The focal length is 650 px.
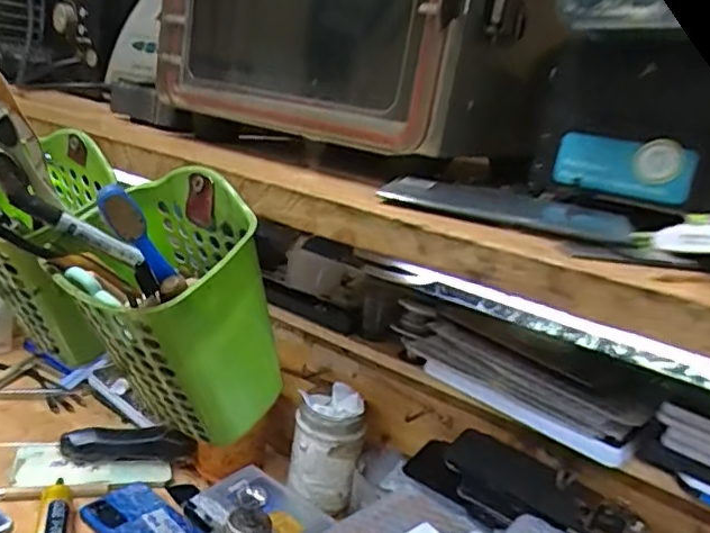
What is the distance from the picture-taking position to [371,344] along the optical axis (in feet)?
2.086

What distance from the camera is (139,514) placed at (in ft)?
2.057

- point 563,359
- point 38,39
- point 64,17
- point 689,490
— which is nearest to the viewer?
point 689,490

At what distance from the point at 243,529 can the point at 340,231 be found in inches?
12.91

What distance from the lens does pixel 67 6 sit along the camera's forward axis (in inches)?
23.23

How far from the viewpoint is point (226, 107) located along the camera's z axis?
0.392 meters

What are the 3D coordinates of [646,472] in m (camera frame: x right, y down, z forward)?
(0.215, 0.153, 0.497)

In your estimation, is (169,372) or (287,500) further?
(287,500)

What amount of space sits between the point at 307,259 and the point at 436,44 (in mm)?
399

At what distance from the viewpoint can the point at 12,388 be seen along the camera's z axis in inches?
31.61

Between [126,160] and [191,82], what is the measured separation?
0.082 m

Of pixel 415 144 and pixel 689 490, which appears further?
pixel 689 490

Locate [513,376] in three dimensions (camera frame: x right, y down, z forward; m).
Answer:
(0.127, 0.088, 0.532)

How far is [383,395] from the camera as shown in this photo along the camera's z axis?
693 millimetres

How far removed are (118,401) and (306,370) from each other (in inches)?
10.37

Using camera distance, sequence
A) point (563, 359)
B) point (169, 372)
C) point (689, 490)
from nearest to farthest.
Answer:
point (169, 372)
point (689, 490)
point (563, 359)

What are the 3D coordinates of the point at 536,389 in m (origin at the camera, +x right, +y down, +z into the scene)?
(0.141, 0.096, 0.517)

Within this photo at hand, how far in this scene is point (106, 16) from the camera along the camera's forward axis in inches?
23.21

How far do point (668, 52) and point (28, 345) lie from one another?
2.919ft

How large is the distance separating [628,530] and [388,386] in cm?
25.7

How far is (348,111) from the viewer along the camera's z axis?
0.348 metres

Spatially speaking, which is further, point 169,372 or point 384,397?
point 384,397

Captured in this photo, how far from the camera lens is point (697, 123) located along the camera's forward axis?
0.303 m
